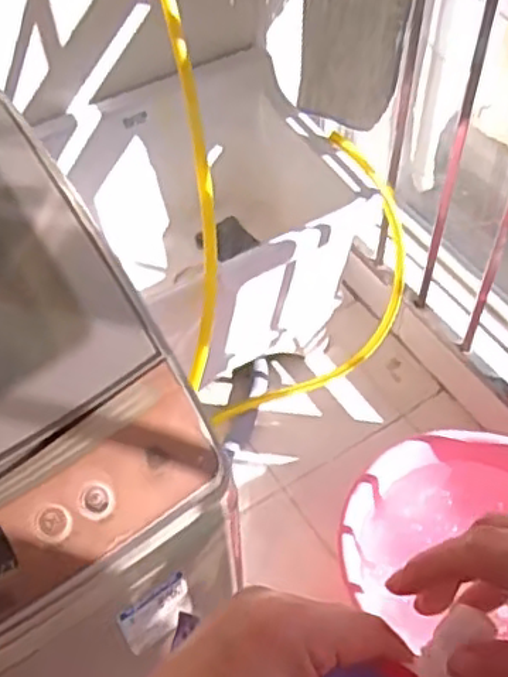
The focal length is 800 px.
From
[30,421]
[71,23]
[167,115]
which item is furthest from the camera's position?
[167,115]

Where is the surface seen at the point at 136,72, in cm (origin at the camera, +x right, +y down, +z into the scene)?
(-20.1, -45.5, 139.5)

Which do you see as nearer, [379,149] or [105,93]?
[105,93]

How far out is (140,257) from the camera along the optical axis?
5.235ft

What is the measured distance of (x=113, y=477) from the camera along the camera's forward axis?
0.571m

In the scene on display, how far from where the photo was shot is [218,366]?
4.915 ft

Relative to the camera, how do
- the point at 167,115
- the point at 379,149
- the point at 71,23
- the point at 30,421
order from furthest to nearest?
1. the point at 379,149
2. the point at 167,115
3. the point at 71,23
4. the point at 30,421

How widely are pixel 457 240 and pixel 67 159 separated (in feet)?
3.054

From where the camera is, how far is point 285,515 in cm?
148.5

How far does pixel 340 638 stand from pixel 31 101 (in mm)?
1238

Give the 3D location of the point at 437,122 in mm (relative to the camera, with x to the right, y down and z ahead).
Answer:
(429, -503, 1873)

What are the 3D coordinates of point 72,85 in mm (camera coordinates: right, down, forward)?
(-302, -422, 1361)

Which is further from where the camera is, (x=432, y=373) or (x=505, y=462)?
(x=432, y=373)

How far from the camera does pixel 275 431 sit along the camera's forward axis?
5.317 ft

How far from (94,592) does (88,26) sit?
40.14 inches

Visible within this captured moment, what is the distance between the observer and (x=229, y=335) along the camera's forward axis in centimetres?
145.3

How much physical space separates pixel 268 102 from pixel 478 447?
761 millimetres

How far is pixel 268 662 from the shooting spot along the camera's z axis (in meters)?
0.272

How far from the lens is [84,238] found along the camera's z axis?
2.129 feet

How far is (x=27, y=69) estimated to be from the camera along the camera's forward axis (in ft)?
4.292

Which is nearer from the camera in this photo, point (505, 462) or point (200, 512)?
point (200, 512)

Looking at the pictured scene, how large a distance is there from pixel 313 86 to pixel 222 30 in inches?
7.70

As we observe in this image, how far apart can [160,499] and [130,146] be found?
100.1 cm
